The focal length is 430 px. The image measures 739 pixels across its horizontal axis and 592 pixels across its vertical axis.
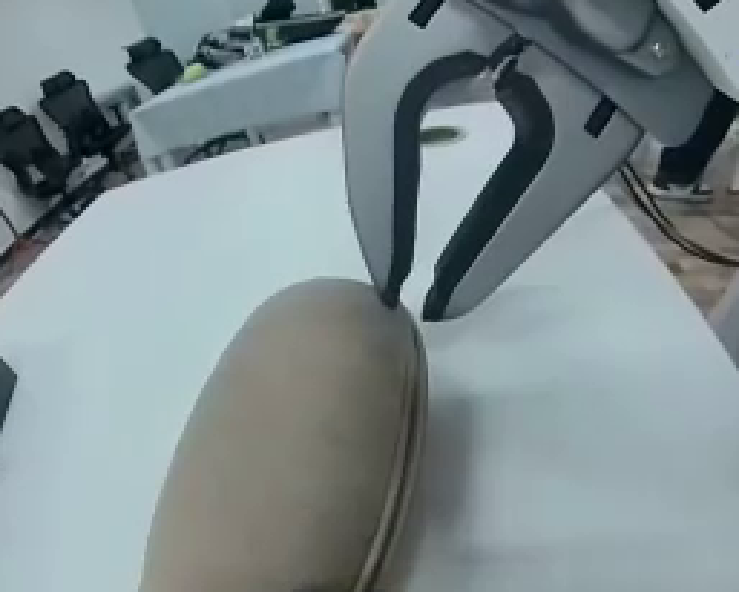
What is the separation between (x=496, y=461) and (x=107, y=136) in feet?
15.03

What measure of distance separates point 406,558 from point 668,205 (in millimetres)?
2075

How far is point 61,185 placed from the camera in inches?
121.66

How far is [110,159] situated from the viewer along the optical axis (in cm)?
374.1

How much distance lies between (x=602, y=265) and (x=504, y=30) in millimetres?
157

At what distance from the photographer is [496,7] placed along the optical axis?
12.3 cm

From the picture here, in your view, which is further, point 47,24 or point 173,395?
point 47,24

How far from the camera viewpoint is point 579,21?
4.68 inches

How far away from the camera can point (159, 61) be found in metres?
3.02

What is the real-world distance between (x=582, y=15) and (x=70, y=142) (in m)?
4.33

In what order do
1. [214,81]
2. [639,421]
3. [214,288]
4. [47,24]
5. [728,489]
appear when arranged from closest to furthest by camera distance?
[728,489], [639,421], [214,288], [214,81], [47,24]

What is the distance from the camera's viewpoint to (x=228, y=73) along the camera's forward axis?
158.9 cm

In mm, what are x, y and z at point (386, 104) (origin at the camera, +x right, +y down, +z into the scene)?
(6, -62, 141)

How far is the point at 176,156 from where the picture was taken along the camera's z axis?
1.66 meters

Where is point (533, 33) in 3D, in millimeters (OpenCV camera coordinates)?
(50, -81, 124)

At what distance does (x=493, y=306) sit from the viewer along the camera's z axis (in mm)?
226

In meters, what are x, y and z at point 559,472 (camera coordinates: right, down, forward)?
(0.069, 0.061, 0.141)

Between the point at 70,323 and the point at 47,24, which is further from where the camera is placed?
the point at 47,24

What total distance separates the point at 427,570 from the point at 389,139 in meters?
0.14

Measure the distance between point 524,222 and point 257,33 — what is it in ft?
6.61

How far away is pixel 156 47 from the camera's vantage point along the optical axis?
10.148ft

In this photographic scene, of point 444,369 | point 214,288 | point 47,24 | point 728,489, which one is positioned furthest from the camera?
point 47,24

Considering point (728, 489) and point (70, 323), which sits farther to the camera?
point (70, 323)
